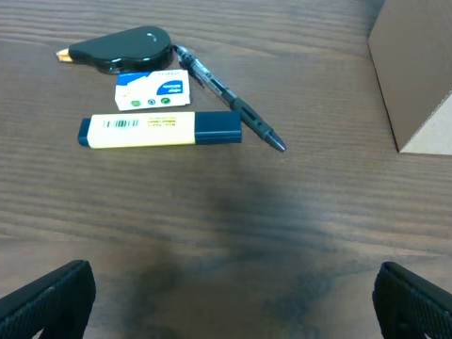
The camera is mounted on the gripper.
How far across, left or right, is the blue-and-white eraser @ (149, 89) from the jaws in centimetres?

Left: 6.3 centimeters

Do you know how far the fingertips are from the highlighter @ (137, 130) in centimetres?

15.0 centimeters

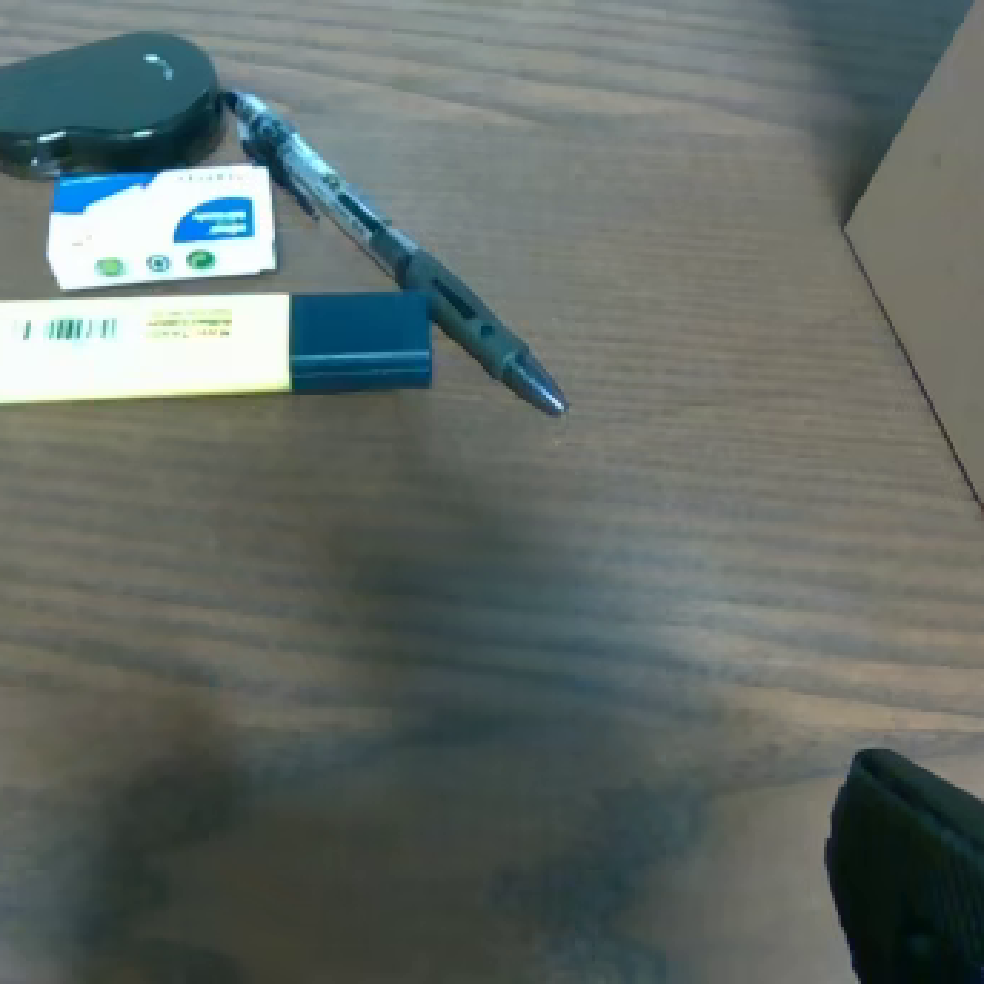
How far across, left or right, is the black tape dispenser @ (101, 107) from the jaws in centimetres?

Left: 8.1 centimeters

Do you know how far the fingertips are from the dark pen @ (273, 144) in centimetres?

21.0 centimeters

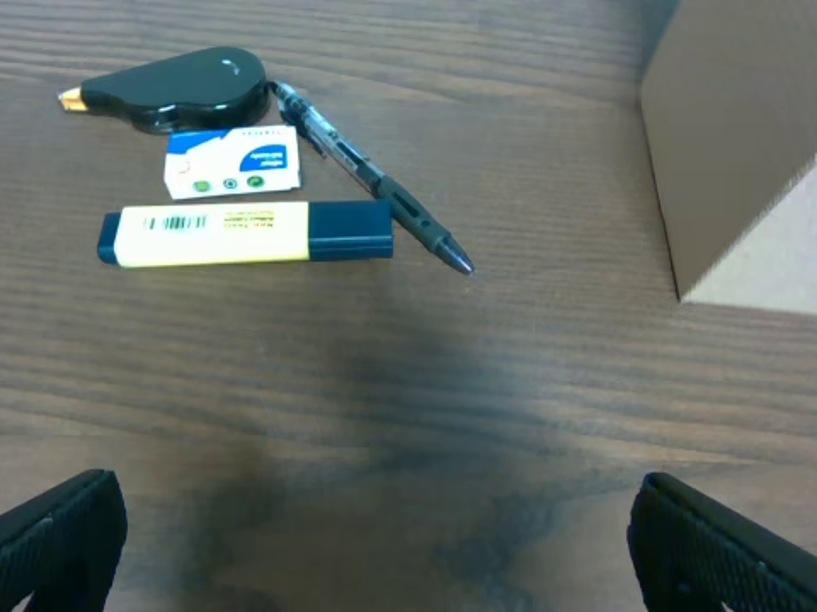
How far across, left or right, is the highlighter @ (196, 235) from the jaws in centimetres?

Left: 6.8 centimeters

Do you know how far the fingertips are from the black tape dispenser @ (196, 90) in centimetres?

22.2 centimeters

